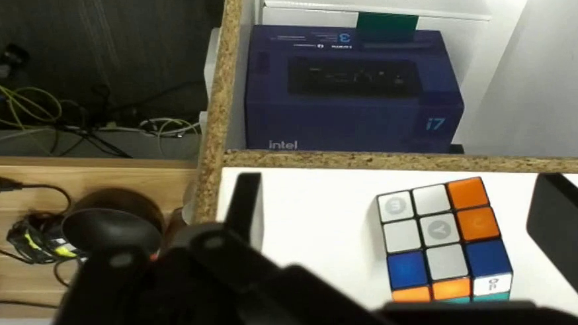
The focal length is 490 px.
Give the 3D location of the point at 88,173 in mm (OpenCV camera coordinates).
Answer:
(-295, 17, 735)

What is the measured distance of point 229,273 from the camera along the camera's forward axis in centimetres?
10.2

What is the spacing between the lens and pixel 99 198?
76.1cm

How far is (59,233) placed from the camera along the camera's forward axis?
80.4 centimetres

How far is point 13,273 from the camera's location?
0.958m

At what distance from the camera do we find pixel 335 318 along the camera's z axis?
0.266 ft

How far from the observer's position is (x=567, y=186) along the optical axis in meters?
0.141

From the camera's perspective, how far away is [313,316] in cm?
8.2

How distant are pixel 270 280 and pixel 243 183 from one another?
57 mm

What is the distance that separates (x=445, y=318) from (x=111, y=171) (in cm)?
70.5

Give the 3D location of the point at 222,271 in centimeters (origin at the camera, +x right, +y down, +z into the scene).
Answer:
(-1.4, 2.3, 10.3)

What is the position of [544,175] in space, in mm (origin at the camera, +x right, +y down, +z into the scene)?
(80, 4, 148)

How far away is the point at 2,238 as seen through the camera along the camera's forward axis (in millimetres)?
858

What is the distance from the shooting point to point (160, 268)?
11.2 centimetres
